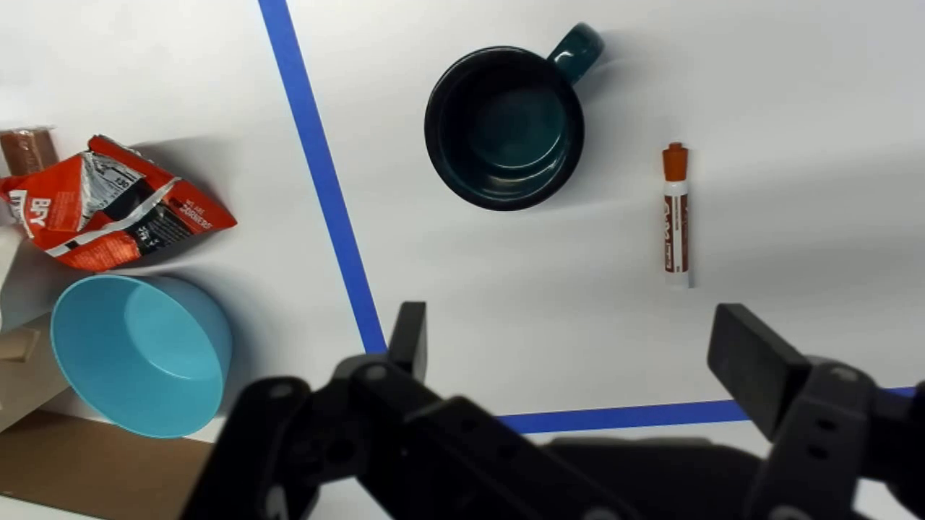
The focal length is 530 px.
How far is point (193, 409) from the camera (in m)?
0.55
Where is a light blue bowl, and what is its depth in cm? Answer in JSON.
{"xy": [144, 354], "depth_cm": 57.7}
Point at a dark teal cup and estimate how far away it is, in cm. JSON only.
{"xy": [504, 130], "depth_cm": 42.2}
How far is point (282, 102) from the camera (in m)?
0.46
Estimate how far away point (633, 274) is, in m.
0.46
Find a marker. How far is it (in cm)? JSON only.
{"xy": [676, 224], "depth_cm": 42.3}
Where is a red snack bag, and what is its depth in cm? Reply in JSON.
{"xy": [115, 210], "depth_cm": 44.0}
